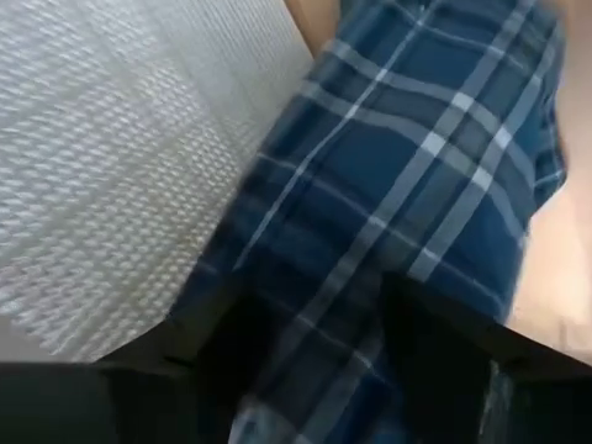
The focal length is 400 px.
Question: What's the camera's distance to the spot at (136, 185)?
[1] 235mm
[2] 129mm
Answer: [2]

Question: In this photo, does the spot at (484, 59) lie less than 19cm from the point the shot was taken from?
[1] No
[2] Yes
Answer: [2]

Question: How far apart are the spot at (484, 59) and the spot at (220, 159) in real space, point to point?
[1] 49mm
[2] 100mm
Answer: [2]

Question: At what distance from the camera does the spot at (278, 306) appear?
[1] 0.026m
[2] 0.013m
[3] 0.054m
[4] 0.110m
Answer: [4]

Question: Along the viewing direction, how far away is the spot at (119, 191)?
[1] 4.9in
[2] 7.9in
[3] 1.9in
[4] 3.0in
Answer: [1]

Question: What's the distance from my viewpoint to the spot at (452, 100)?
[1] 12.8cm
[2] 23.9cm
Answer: [1]

